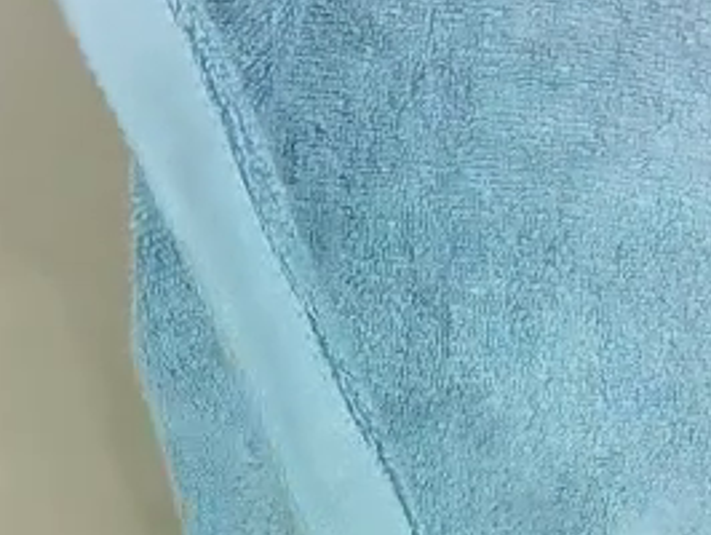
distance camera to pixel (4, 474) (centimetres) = 23
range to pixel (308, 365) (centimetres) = 15
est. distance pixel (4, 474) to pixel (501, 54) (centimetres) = 16
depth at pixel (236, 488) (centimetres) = 23
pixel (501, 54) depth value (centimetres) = 23
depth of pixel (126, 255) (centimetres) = 23
